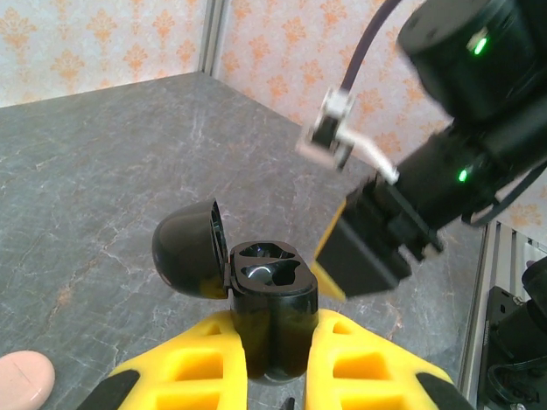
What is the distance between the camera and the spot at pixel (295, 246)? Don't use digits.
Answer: eighteen inches
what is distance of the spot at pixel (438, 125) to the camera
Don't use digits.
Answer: twenty-six inches
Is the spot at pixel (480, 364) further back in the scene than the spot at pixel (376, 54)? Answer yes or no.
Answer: no
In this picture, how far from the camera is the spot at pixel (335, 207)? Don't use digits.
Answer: twenty-two inches
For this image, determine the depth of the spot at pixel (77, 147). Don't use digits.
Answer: nineteen inches
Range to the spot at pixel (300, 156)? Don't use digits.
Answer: twenty-five inches
